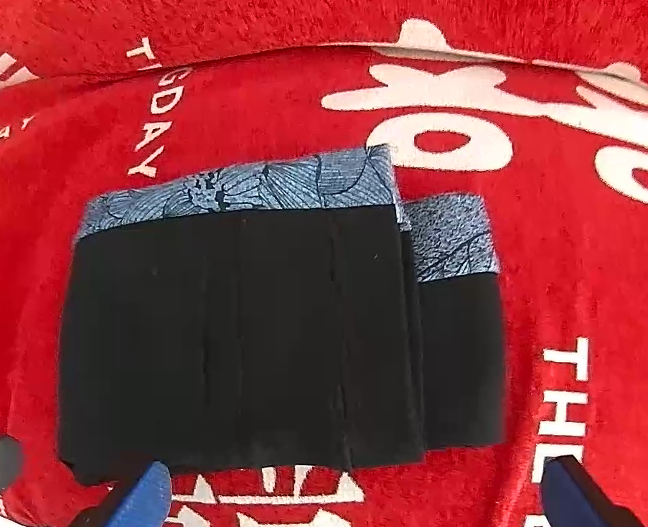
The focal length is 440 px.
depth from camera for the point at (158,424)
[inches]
~9.5 in
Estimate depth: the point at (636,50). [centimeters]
~27.7 cm
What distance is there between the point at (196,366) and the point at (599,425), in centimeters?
~27.7 cm
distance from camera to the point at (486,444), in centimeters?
~22.9 cm
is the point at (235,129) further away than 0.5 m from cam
No
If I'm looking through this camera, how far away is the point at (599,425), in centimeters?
~25.6 cm
